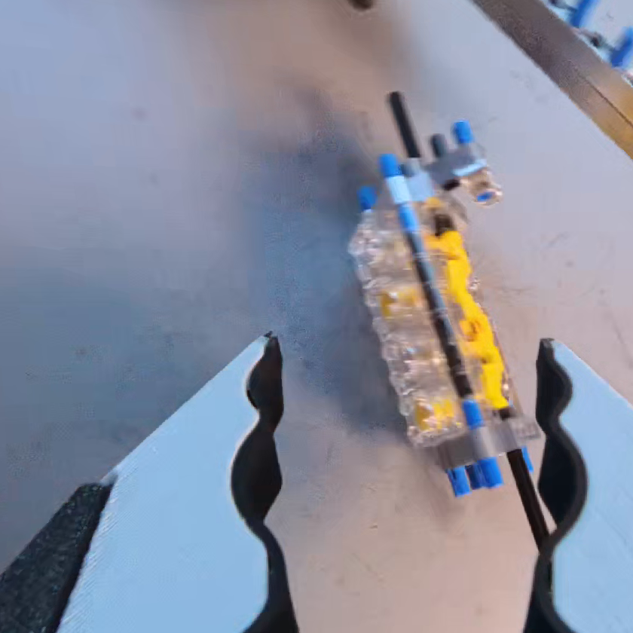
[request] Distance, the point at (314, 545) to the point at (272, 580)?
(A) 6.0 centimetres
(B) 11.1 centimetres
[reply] (B)
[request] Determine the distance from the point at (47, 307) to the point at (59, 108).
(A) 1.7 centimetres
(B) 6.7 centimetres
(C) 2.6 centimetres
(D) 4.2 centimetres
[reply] (B)
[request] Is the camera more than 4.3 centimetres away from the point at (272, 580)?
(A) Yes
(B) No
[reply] (A)
